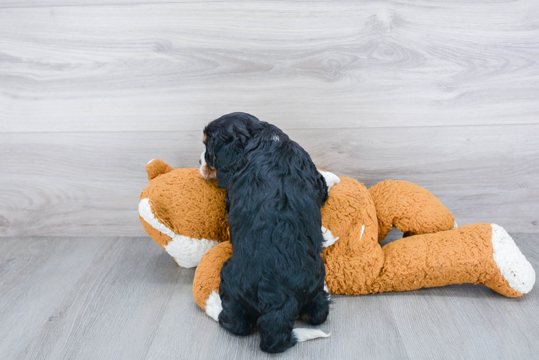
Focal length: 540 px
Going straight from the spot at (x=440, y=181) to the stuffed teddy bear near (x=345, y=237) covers 9.2 in.
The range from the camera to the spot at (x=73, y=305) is 29.8 in.
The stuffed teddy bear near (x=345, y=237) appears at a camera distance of 29.3 in.
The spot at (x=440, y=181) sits 34.7 in from the camera.
